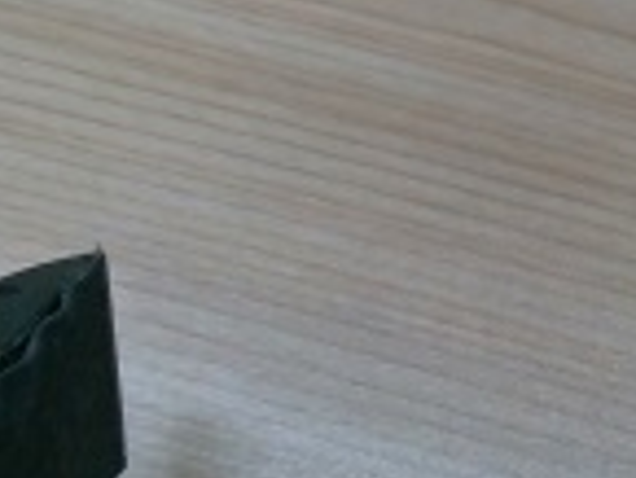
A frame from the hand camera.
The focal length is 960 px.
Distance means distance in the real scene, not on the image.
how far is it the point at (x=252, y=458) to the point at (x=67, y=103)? Roughly 59 mm.
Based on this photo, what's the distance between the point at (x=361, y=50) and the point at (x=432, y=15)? Roughly 12 mm.
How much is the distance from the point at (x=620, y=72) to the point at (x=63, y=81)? Roughly 79 mm.
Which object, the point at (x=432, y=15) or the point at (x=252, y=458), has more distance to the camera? The point at (x=432, y=15).
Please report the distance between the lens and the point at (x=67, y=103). Roughly 139 mm.
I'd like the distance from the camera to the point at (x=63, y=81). Roughly 141 mm.
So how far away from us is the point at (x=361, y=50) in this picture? Roughly 138 mm.
